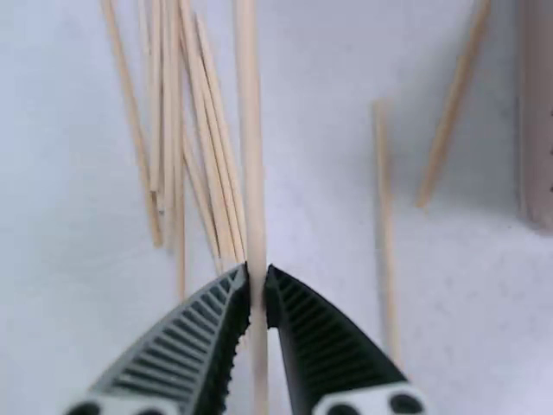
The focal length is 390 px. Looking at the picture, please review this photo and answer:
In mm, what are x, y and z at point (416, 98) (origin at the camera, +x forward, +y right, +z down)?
(205, 73, -58)

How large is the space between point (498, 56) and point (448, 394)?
7.21 inches

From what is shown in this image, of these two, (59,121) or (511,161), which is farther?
(59,121)

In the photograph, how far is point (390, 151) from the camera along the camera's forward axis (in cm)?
21.3

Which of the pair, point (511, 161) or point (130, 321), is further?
point (130, 321)

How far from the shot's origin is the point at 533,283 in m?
0.202

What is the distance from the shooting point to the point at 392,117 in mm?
210

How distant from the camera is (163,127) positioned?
0.253 metres

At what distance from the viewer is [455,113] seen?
0.658 ft

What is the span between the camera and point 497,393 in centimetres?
21.5

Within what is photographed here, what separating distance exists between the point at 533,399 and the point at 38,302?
34.5 cm

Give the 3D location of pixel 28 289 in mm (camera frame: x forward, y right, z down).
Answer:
(312, -198, 63)

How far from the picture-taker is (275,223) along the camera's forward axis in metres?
0.241

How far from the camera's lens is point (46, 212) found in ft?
0.963

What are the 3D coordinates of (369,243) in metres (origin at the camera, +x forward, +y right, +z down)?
(0.225, 0.053, 0.020)

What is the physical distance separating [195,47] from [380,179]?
0.134m

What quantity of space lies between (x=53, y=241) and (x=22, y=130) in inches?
3.32

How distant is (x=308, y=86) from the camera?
220mm

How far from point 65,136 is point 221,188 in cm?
12.2

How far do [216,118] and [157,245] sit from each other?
3.80 inches
